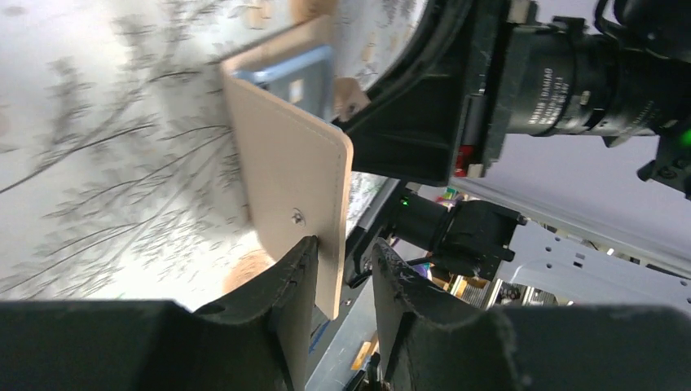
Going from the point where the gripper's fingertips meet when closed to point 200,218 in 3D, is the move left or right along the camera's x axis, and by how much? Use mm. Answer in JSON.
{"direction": "left", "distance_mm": 70}

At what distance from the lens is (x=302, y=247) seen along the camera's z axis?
125 millimetres

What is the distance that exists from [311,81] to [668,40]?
17.5 cm

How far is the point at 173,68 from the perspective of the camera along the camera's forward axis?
5.13 inches

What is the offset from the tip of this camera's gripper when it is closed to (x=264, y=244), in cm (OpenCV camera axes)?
(-4.8, 0.9, 6.2)

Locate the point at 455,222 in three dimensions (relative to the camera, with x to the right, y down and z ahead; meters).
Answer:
(0.128, 0.028, 0.412)

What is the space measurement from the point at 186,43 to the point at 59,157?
2.31 inches

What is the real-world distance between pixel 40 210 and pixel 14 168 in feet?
0.052

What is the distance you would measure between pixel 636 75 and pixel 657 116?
1.16 inches

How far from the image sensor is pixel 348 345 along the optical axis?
53.4cm

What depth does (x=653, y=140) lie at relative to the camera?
1.856 ft

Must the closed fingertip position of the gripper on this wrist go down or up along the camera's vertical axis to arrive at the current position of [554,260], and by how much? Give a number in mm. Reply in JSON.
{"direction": "down", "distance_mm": 45}

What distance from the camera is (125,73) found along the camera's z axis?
116 millimetres

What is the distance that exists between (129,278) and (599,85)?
9.64 inches

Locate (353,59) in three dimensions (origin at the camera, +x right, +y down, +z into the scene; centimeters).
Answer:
(0.4, -9.7, 24.1)

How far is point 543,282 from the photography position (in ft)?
1.202

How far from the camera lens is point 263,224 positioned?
7.73 inches

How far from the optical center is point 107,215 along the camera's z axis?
0.423ft

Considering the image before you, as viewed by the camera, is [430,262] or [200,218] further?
[430,262]

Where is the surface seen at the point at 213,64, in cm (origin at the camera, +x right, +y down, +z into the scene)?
(-5.5, -5.6, 14.5)

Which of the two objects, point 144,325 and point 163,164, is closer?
point 144,325

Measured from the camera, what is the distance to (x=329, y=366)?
0.483 m

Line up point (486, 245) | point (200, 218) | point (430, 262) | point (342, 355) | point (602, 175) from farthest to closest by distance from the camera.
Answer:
point (602, 175) → point (342, 355) → point (430, 262) → point (486, 245) → point (200, 218)

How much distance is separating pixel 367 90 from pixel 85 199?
16.0cm

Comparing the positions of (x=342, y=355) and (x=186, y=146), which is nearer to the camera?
(x=186, y=146)

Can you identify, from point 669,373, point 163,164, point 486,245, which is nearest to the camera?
point 669,373

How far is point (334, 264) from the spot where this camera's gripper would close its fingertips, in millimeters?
9
